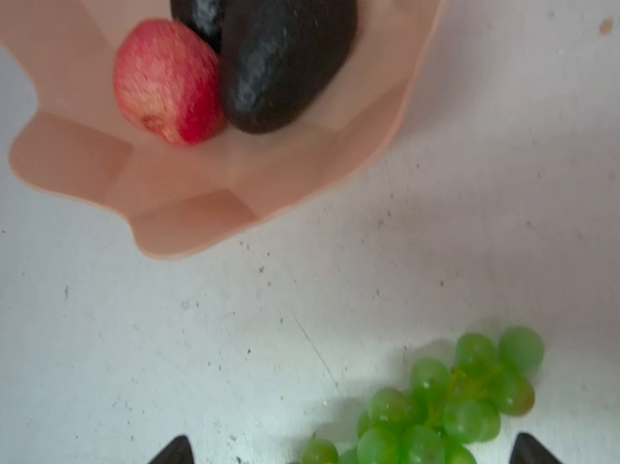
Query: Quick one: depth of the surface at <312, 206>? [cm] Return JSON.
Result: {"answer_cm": 21.6}
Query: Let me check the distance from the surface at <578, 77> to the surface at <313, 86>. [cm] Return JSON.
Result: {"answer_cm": 13.4}
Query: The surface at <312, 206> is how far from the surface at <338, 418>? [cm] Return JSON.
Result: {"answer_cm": 11.1}
